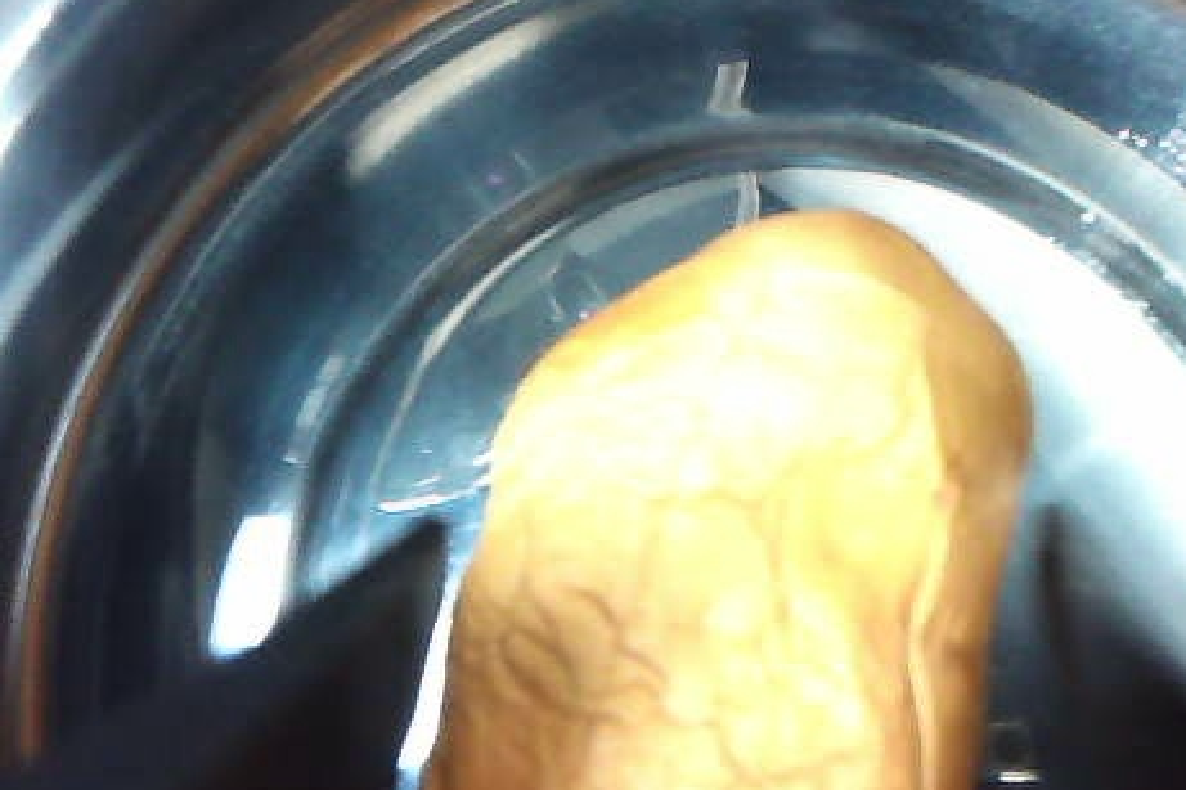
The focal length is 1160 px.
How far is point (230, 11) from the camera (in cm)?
13.1
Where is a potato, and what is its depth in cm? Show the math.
Pixel: (729, 600)
Edges: (485, 525), (994, 603)
Span in the image = √((994 − 485)² + (603 − 525)²) = 515 px
True span ≈ 4.2 cm
Distance = focal length × true span / span in the image = 1160 × 4.2 / 515 = 9.5 cm
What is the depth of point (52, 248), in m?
0.137
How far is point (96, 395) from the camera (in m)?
0.150
